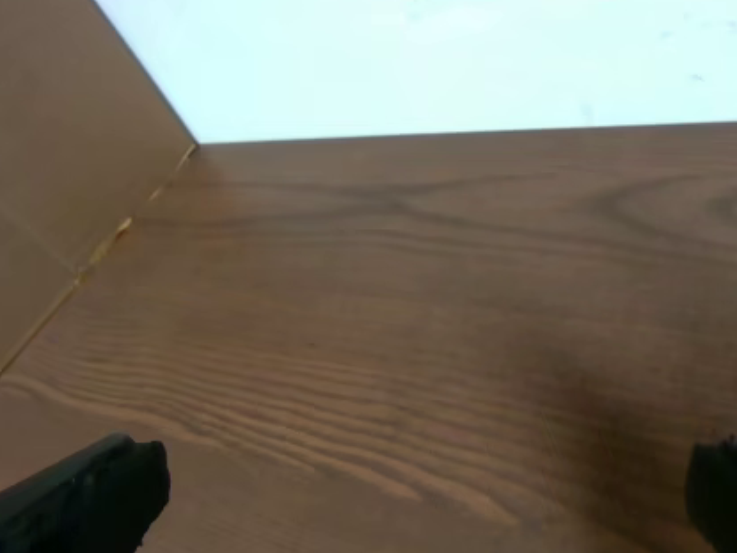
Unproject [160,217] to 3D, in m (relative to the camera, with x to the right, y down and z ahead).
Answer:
(-0.230, -0.066, 0.673)

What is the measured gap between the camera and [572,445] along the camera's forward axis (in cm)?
32.8

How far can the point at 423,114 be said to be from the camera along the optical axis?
0.571 meters

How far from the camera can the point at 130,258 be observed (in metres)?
0.640

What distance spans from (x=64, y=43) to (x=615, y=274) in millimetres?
575

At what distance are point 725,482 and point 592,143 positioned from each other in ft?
1.487

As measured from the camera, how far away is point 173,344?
0.523 metres

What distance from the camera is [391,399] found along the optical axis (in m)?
0.398

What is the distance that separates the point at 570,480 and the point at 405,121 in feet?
1.291

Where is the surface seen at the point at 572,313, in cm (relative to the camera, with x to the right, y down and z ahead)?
(14.0, 2.6, 38.4)

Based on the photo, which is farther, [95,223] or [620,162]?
[95,223]

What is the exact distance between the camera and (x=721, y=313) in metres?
0.341

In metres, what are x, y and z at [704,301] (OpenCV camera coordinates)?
(0.217, 0.016, 0.351)

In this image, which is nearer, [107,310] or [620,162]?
[620,162]

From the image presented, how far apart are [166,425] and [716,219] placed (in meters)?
0.439

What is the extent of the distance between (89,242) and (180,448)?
0.310 metres

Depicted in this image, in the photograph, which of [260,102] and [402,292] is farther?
[260,102]

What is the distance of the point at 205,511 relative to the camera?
40.0 centimetres

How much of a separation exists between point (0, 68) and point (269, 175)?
0.259 metres

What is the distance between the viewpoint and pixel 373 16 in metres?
0.508

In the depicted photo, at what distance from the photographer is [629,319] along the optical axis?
0.365 m

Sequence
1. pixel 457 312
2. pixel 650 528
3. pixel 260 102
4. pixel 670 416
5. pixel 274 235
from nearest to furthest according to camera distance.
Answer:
pixel 650 528
pixel 670 416
pixel 457 312
pixel 274 235
pixel 260 102

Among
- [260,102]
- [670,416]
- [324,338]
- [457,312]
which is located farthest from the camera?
[260,102]
